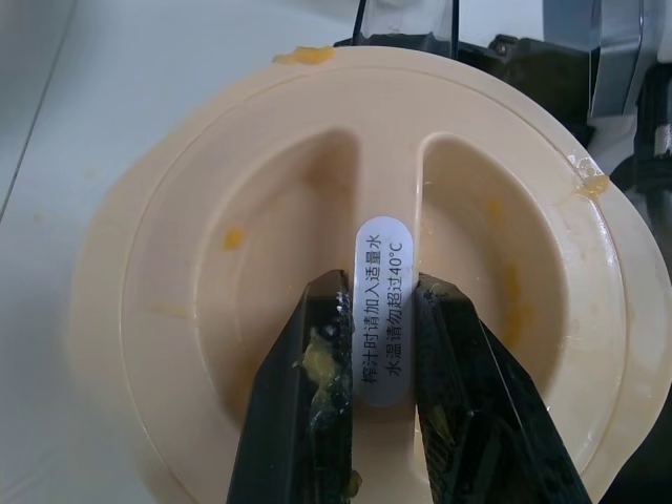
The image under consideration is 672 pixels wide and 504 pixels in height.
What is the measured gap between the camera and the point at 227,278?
105 mm

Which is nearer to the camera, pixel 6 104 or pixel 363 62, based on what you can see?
pixel 363 62

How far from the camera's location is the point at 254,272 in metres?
0.110

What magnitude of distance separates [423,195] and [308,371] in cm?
7.2

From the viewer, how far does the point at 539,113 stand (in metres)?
0.110

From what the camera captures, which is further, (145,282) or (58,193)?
(58,193)

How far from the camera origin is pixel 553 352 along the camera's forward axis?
0.320 feet

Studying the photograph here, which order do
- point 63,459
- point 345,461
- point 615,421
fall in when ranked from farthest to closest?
1. point 63,459
2. point 615,421
3. point 345,461

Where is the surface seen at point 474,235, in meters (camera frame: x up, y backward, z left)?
(0.005, -0.118, -0.040)

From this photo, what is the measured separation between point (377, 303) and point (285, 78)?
6.4 cm

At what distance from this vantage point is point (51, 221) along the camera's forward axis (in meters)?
0.257

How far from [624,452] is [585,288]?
0.038m

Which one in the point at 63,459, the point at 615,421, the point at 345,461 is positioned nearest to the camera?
the point at 345,461

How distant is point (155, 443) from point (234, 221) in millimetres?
53

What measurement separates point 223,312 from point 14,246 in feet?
0.743

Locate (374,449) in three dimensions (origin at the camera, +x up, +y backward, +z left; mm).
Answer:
(-41, -86, -8)

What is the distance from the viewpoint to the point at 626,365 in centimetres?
9.6

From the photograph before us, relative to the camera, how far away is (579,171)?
0.106 m

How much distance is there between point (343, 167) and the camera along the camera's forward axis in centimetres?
10.7

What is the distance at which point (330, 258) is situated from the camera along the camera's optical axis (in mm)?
111

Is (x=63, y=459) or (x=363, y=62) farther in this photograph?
(x=63, y=459)

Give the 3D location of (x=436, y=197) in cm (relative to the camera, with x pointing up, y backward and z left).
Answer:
(1.6, -12.0, -2.9)

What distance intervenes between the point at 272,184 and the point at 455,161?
0.049m
